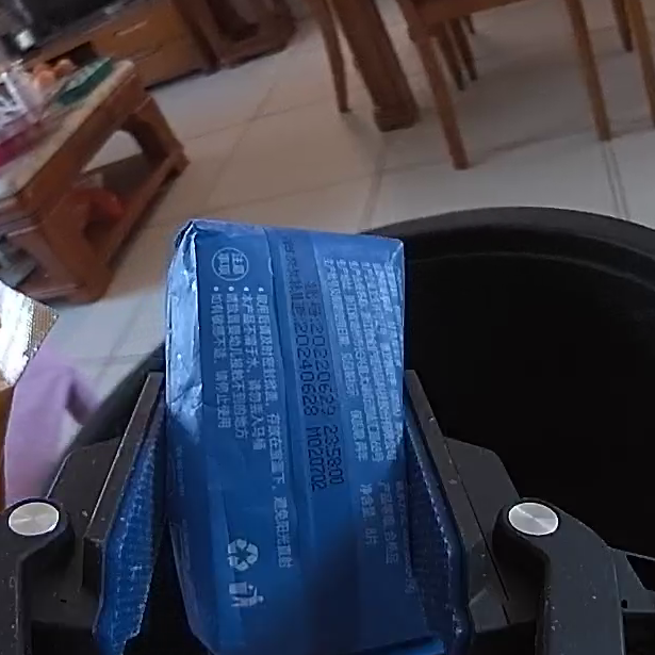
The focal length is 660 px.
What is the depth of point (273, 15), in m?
3.202
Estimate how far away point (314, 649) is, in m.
0.089
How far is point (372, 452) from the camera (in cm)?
10.2
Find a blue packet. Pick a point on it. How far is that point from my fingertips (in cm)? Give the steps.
Where the fingertips would meet: at (275, 423), depth ≈ 12.9 cm
Blue packet: at (283, 430), depth ≈ 10.0 cm
Forward = object depth - fingertip depth = 10.0 - 12.9 = -2.9 cm
Right of the fingertips ≈ 0.1 cm
Down from the fingertips ≈ -0.7 cm
Straight-line distance = √(forward² + right² + down²) = √((-2.9)² + 0.1² + (-0.7)²) = 3.0 cm
